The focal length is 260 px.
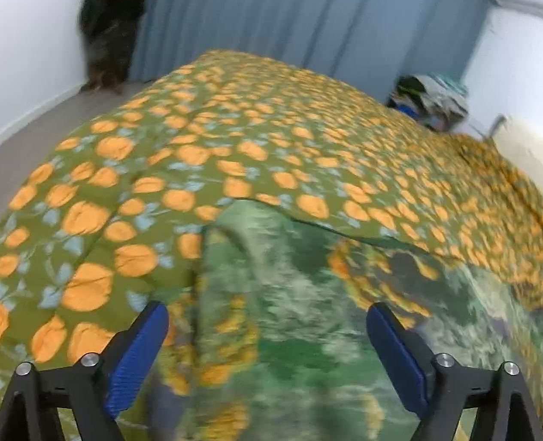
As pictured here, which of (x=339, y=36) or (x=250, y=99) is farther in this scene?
(x=339, y=36)

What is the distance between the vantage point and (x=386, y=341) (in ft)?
0.28

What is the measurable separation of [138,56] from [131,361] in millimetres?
2559

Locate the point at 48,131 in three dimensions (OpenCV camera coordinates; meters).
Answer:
(-1.362, -0.575, 1.136)

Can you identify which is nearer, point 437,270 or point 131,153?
point 437,270

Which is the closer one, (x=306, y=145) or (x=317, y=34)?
(x=306, y=145)

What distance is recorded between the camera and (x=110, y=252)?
21.3cm

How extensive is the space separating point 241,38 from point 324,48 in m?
0.69

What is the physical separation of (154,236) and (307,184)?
25.1cm

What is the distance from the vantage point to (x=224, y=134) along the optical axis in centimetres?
45.1

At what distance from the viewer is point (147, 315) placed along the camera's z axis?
90 millimetres

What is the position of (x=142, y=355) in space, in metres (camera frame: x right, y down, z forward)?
(-0.046, 0.047, 0.077)

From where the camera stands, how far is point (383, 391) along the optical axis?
124mm

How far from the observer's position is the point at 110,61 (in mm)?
1544

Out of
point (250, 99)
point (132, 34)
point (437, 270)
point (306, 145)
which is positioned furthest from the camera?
point (132, 34)

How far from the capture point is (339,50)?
1862 millimetres

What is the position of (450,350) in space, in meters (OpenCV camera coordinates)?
(0.143, 0.101, 0.157)

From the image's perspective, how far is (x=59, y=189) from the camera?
237mm

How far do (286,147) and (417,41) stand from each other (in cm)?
236.8

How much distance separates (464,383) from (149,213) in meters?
0.28

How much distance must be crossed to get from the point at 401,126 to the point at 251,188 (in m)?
1.17

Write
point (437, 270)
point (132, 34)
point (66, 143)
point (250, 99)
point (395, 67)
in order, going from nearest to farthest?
point (437, 270) → point (66, 143) → point (250, 99) → point (132, 34) → point (395, 67)

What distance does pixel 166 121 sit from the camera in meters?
0.43
